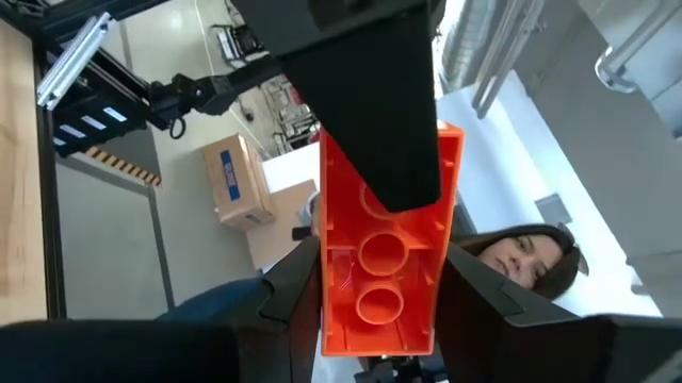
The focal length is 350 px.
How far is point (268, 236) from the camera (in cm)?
349.6
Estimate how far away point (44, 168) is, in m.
0.417
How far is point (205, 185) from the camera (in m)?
2.981
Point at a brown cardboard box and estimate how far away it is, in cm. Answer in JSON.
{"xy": [230, 154], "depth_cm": 322.1}
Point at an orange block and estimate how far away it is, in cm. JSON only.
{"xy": [385, 248], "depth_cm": 9.0}
